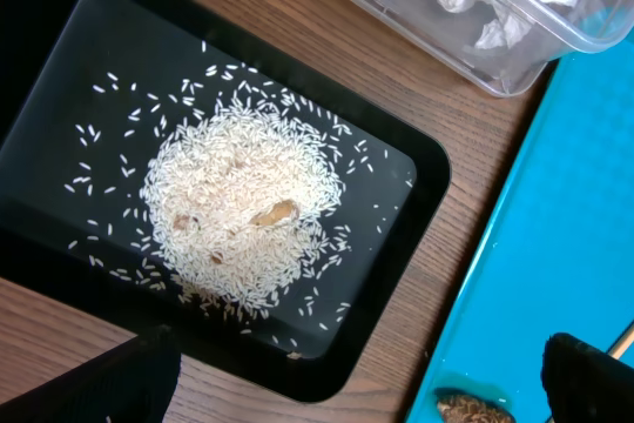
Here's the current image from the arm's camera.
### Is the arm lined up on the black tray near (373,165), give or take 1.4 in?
yes

